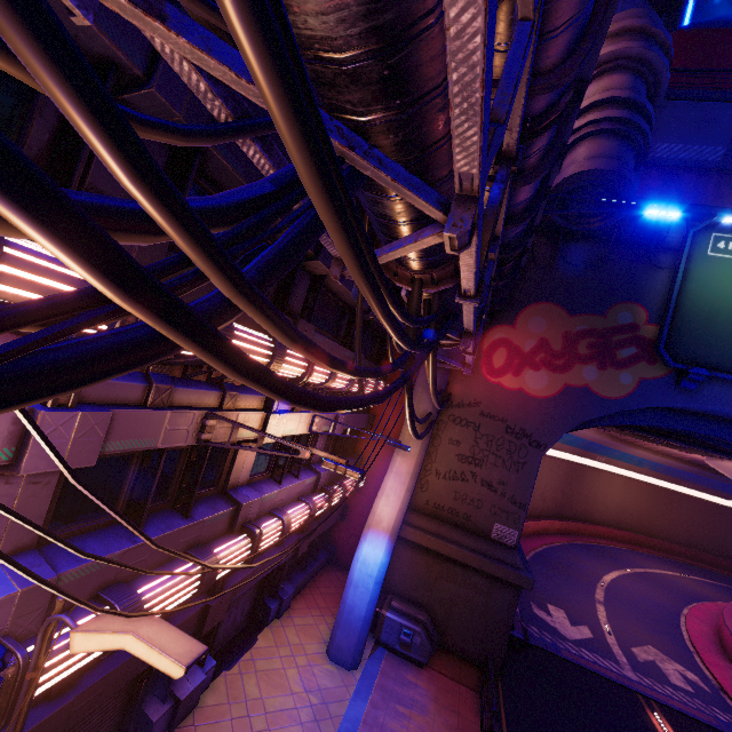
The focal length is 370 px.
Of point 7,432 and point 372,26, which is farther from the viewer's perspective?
point 7,432

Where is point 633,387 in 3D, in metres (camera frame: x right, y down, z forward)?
(10.35, 0.82, 14.19)

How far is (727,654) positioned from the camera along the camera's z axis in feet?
70.2

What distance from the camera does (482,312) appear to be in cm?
1000

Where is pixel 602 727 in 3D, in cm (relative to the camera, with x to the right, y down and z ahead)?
(839, 1287, 1301)

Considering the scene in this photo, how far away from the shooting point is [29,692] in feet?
12.8

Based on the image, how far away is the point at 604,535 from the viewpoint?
140ft

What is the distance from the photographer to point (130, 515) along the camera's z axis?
6.47 m

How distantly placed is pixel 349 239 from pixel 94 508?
677cm

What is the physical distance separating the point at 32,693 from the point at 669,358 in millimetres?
17807

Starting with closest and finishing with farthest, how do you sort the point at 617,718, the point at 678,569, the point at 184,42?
the point at 184,42, the point at 617,718, the point at 678,569

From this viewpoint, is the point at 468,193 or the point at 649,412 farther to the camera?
the point at 649,412

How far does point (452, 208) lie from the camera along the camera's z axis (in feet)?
9.76

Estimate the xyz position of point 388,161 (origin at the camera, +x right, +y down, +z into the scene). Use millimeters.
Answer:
(162, -1483, 2658)

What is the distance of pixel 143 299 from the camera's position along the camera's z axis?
3.51 feet

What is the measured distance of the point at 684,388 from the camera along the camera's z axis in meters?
13.7

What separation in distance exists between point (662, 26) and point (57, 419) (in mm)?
20759

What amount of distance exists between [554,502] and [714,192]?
3192 cm

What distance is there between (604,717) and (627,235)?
18402 mm

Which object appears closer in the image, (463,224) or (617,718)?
(463,224)

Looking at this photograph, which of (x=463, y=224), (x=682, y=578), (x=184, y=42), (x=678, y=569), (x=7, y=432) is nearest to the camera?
(x=184, y=42)

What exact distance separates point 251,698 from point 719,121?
27.6m

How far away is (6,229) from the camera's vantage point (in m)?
1.24
